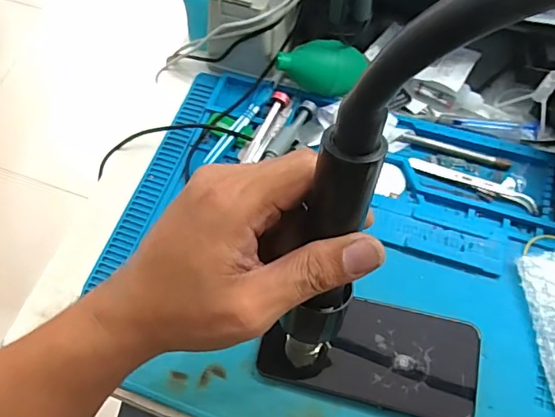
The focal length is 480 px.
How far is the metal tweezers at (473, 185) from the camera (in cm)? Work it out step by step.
Edges: (408, 159), (537, 207)
Actual size across the line of sight: about 12.4 cm
Size in the image = sqrt((537 - 408)^2 + (207 - 159)^2) = 138 px
Depth = focal length * actual size / size in the image = 480 * 12.4 / 138 = 43.1 cm
